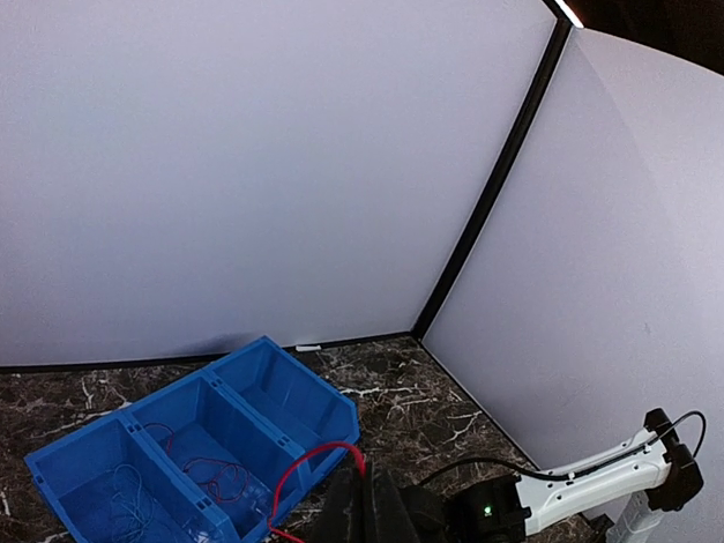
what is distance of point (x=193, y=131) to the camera 513 millimetres.
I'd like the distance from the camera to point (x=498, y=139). 888 millimetres.
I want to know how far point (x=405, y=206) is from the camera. 848 millimetres.
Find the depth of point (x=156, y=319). 650 millimetres.
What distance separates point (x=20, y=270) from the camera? 451 millimetres.
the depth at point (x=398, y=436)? 744 millimetres.
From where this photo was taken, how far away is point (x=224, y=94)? 508 millimetres.
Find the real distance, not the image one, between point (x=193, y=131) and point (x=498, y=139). 695 millimetres.
